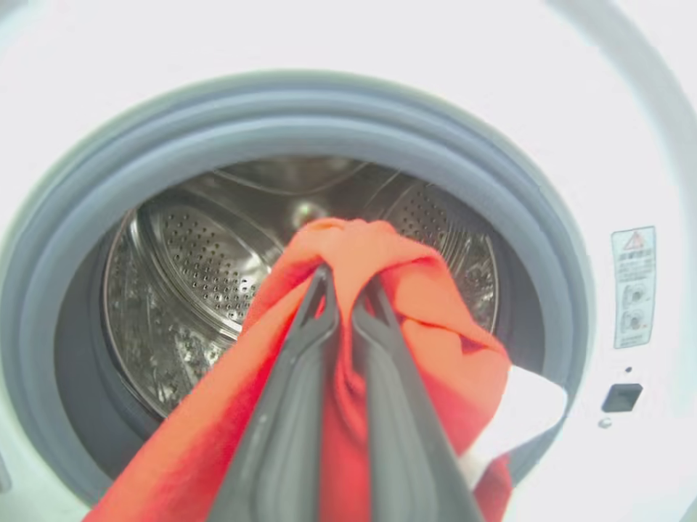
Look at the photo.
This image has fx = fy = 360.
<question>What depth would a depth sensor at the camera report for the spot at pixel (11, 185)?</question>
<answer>6.1 inches, roughly.</answer>
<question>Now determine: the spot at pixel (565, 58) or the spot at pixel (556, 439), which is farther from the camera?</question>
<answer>The spot at pixel (556, 439).</answer>
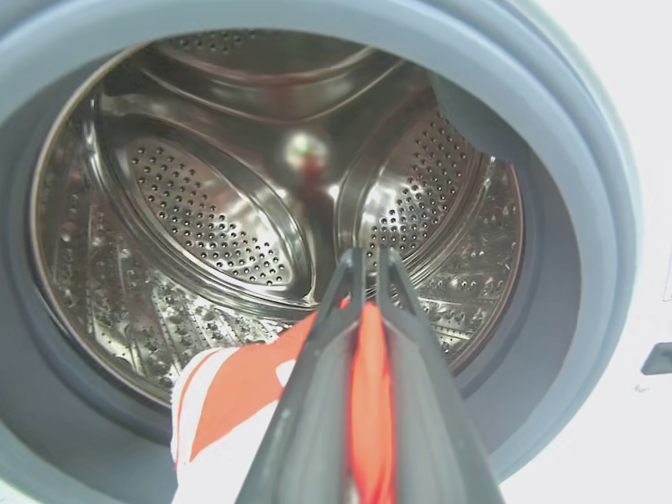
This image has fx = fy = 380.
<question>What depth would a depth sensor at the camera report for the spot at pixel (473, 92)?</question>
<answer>5.0 inches, roughly.</answer>
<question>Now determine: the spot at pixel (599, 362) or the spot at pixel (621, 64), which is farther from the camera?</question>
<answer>The spot at pixel (599, 362).</answer>
